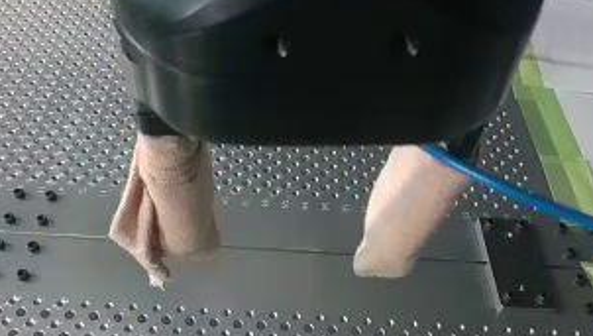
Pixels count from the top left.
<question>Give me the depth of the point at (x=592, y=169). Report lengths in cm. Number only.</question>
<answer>66.2</answer>
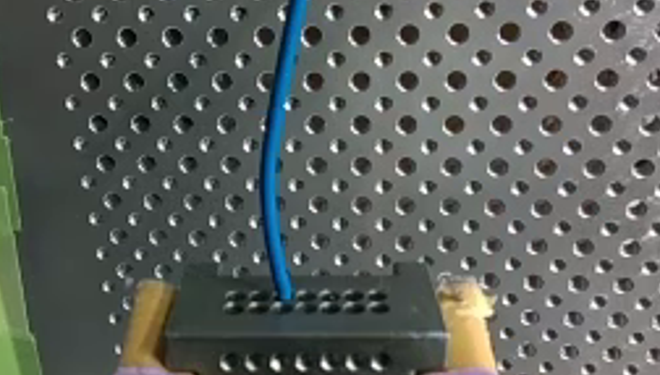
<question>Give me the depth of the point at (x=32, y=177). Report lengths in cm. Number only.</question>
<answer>36.9</answer>
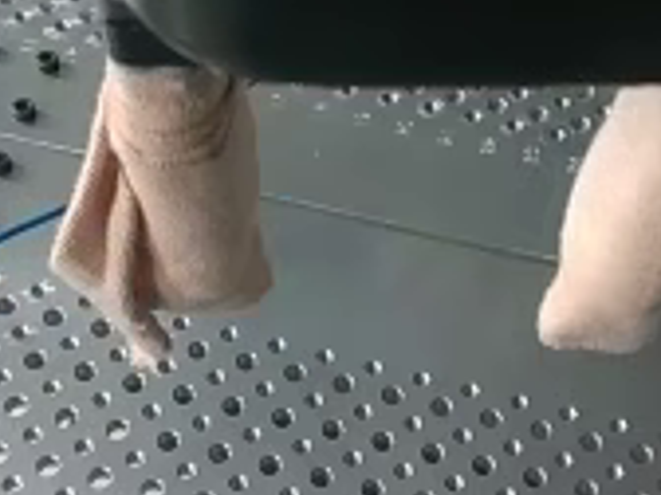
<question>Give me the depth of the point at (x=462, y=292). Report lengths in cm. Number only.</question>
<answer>50.3</answer>
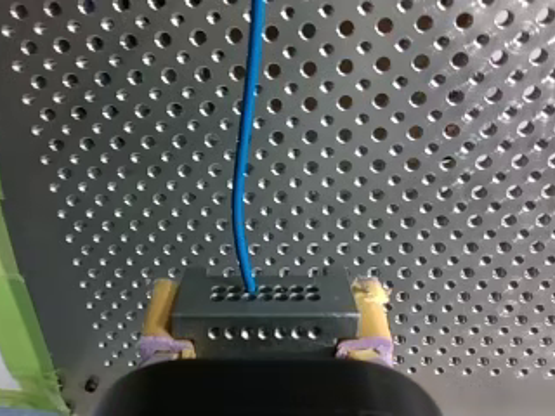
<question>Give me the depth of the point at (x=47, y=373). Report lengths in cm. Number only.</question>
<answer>42.9</answer>
